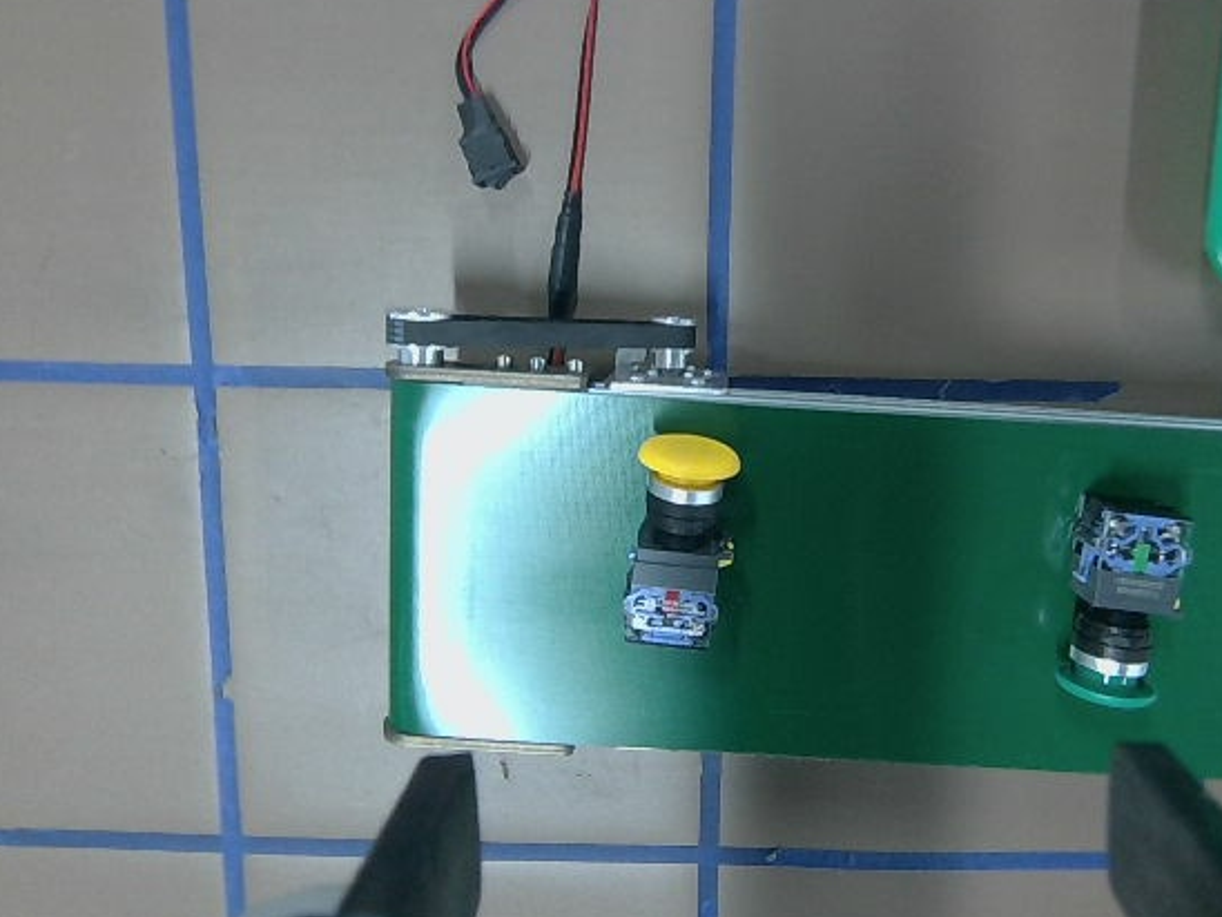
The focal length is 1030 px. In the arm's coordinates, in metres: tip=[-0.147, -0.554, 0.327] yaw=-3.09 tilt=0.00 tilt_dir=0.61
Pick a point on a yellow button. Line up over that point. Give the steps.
Yellow button: at (685, 460)
Spot straight below the gripper: (741, 472)
Gap right in the picture ≈ -0.022 m
Gap up in the picture ≈ 0.006 m
Picture right, in the arm's axes = (cos(yaw), sin(yaw)) = (cos(-3.09), sin(-3.09)) = (-0.999, -0.052)
Picture up, in the arm's axes = (-sin(yaw), cos(yaw)) = (0.052, -0.999)
Move = gap right × picture right + gap up × picture up = -0.022 × (-0.999, -0.052) + 0.006 × (0.052, -0.999) = (0.022, -0.005) m
Target = tip + move = (-0.147, -0.554) + (0.022, -0.005) = (-0.125, -0.559) m
Distance to move = √(0.022² + (-0.005)²) = 0.023 m
Lined up already (within 0.02 m)? 0.023 ≥ 0.02, so no
